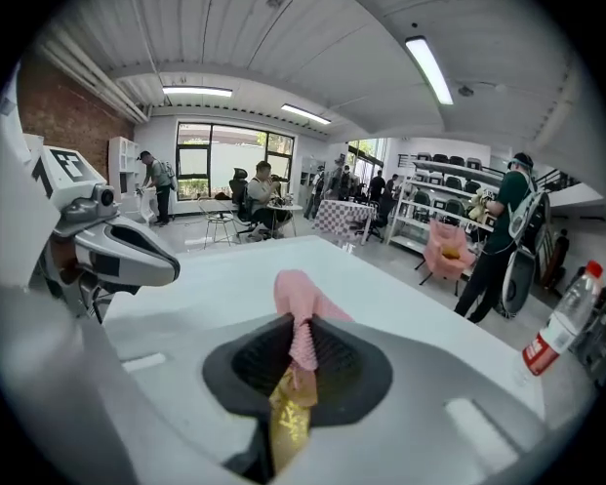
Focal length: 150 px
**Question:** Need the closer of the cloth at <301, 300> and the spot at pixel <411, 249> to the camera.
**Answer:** cloth at <301, 300>

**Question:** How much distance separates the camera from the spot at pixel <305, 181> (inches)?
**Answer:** 178.8

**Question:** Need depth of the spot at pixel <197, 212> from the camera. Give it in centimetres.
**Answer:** 350.6

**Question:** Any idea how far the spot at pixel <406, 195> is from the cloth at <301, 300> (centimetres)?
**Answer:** 367.4

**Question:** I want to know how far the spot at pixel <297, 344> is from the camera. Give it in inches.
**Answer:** 3.8

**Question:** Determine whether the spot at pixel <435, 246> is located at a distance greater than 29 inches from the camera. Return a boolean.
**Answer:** True

